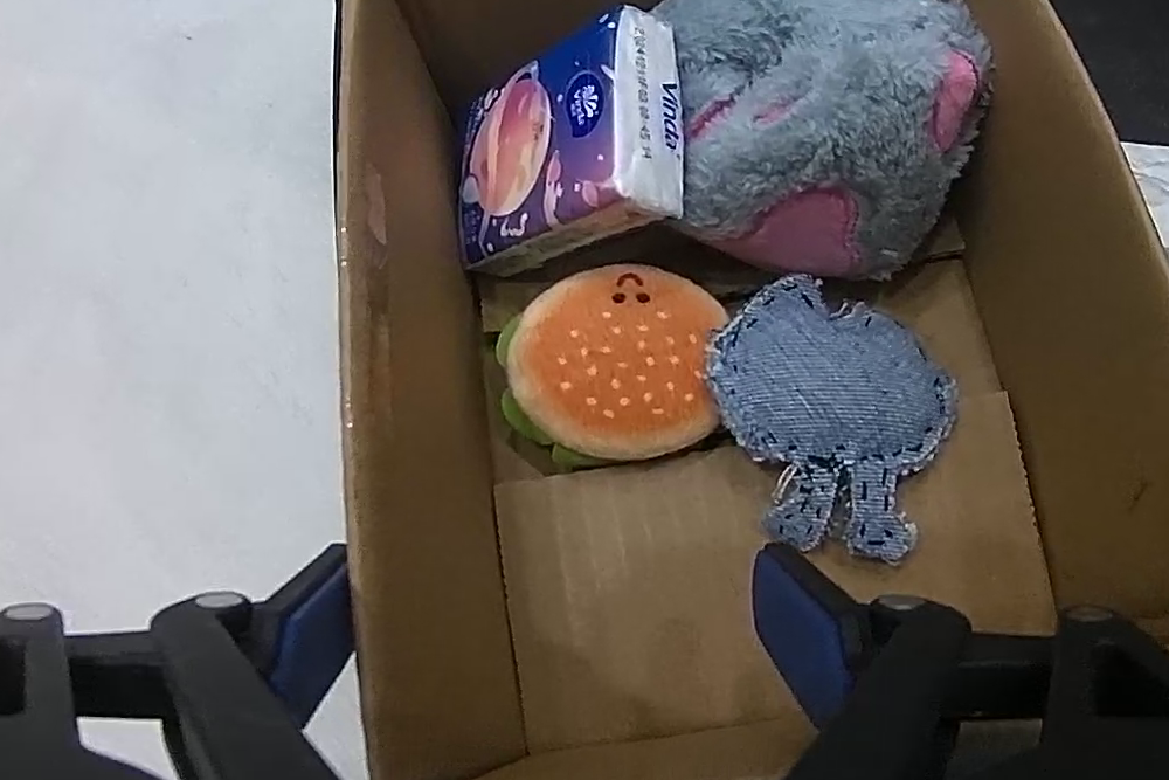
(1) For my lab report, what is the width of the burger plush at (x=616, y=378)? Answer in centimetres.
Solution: 5.0
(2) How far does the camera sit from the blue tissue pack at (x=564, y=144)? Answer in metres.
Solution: 0.203
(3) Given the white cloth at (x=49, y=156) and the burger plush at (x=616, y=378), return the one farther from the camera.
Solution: white cloth
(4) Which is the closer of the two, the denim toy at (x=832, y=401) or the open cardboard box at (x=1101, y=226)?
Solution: open cardboard box
